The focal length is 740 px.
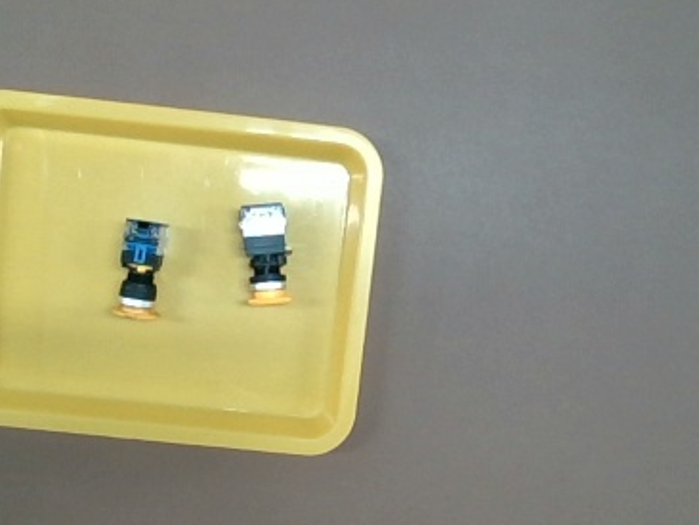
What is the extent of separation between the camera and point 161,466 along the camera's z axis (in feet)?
1.981

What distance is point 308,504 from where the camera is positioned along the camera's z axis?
615 millimetres

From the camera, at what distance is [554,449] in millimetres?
630

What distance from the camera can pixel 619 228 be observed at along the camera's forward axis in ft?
2.059

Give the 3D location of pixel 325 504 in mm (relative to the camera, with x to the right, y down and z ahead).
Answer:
(-20, 206, 616)

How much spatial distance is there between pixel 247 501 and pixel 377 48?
15.30 inches

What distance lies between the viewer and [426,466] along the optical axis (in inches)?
24.48

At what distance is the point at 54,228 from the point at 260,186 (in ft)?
0.563

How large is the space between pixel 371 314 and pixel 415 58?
210 millimetres

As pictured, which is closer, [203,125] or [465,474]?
[203,125]

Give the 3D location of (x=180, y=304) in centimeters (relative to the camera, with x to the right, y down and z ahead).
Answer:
(-13.9, 3.5, 60.3)

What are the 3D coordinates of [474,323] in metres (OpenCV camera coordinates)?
(0.104, 0.052, 0.621)

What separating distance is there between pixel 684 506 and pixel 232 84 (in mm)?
525

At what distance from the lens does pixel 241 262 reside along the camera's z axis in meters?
0.605

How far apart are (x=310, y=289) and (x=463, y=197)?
0.479 ft

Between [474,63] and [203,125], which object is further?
[474,63]

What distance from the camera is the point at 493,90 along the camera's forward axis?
2.019 ft

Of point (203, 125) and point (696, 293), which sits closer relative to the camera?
point (203, 125)

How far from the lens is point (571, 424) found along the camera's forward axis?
0.630m

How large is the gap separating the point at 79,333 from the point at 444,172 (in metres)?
0.328

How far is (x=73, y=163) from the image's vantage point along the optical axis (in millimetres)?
592
